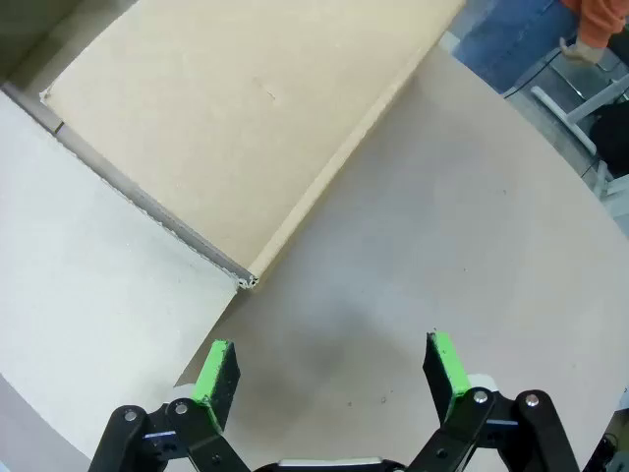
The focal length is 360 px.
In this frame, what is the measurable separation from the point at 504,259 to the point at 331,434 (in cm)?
17.2

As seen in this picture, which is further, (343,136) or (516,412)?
(343,136)

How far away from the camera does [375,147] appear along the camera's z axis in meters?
0.25

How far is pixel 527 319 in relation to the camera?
0.741 feet

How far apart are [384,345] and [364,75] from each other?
0.536ft

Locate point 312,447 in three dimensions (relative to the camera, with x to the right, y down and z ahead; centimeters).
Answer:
(0.2, 13.6, 21.7)

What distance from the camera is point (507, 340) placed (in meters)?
0.22

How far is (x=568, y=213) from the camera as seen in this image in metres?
0.24

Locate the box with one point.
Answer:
(227,129)

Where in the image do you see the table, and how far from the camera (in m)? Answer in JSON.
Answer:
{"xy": [442, 247], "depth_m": 0.234}

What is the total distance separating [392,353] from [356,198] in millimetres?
107

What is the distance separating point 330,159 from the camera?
145mm

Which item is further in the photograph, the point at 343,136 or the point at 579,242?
the point at 579,242

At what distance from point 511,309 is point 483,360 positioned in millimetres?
42

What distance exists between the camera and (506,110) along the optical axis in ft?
0.82

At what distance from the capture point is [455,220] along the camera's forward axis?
0.776 ft

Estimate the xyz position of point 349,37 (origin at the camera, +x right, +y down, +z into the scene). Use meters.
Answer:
(0.019, -0.100, 0.151)

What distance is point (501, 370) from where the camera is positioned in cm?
22.2

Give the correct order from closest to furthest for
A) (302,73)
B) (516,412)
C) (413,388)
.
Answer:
1. (516,412)
2. (302,73)
3. (413,388)
